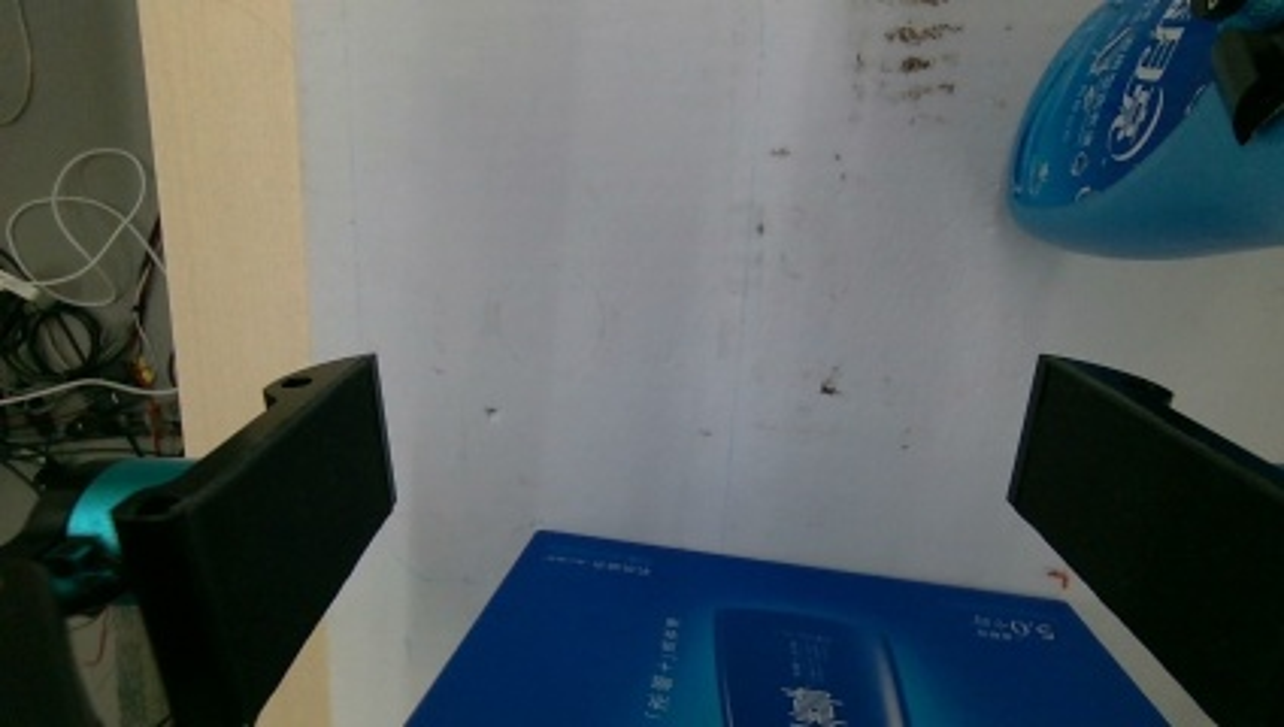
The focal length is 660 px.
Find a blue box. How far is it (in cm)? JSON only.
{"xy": [631, 634], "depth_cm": 24.4}
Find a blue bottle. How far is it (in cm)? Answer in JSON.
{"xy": [1140, 183], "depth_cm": 17.4}
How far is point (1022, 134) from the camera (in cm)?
25.0
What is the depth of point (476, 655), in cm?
22.7
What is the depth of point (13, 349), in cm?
113.8
